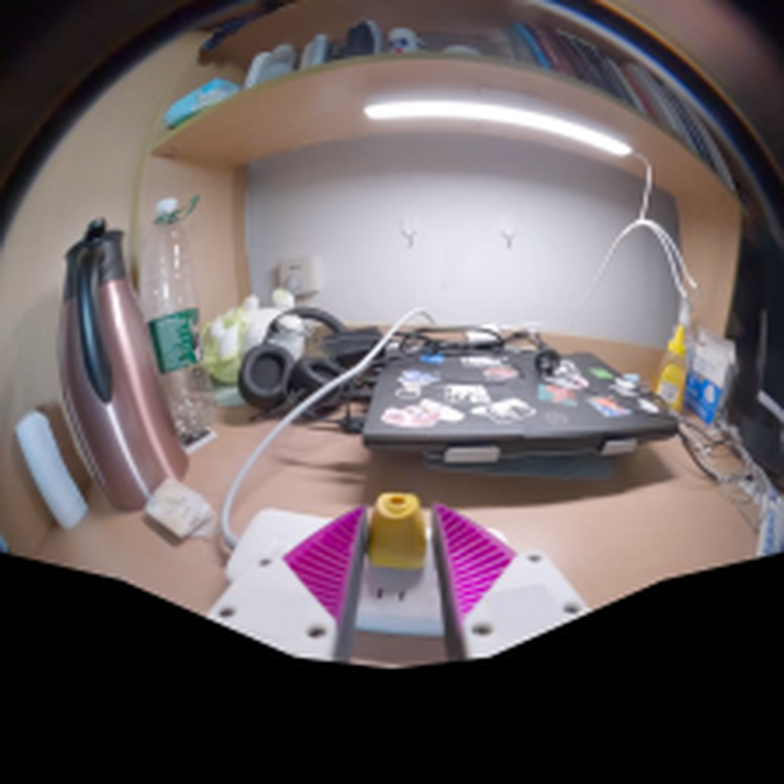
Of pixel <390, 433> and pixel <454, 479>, pixel <390, 433> is higher.
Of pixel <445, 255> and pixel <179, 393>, pixel <445, 255> is higher.
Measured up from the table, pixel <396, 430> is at 0.061m.
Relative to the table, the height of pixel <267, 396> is 0.040m.
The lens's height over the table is 0.195m.
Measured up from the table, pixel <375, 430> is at 0.061m.
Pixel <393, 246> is 0.221m above the table.
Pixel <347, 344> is 0.069m above the table.
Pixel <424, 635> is 0.000m above the table.
